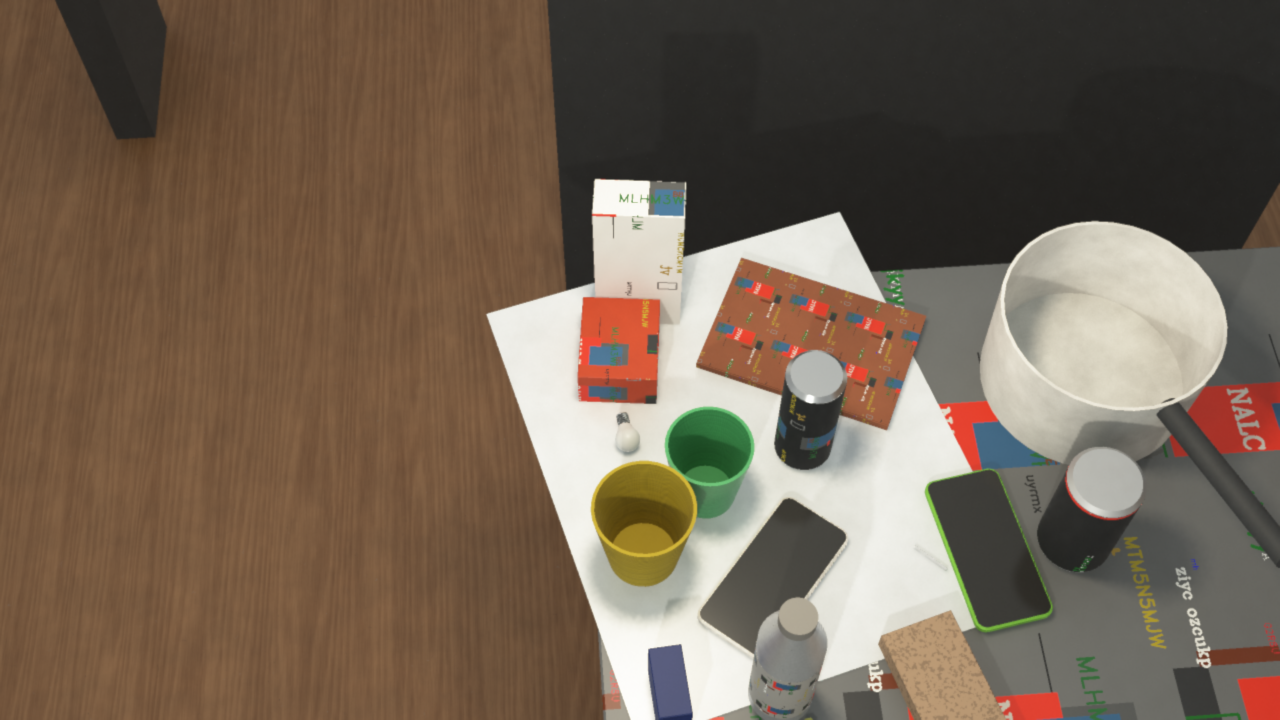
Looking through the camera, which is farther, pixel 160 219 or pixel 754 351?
pixel 160 219

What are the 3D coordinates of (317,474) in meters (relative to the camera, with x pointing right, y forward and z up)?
(-0.505, 2.467, -0.179)

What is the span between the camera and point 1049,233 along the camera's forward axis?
1448 mm

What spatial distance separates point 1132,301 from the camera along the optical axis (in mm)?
1527

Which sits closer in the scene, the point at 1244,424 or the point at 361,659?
the point at 1244,424

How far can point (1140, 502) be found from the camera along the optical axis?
130.4 centimetres

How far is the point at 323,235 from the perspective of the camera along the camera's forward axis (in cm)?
270.2

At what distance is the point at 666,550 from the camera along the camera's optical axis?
1.305 meters

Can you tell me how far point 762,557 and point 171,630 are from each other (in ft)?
4.119

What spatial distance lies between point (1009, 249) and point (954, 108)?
1.100 ft

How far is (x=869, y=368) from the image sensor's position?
1495 mm

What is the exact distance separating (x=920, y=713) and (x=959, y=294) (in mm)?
440

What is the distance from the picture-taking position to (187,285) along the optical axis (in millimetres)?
2648

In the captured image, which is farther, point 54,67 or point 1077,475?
point 54,67

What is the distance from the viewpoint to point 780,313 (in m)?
1.526

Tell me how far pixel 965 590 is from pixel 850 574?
101 mm

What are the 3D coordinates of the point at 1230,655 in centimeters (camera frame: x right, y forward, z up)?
(51.0, 136.1, -25.5)
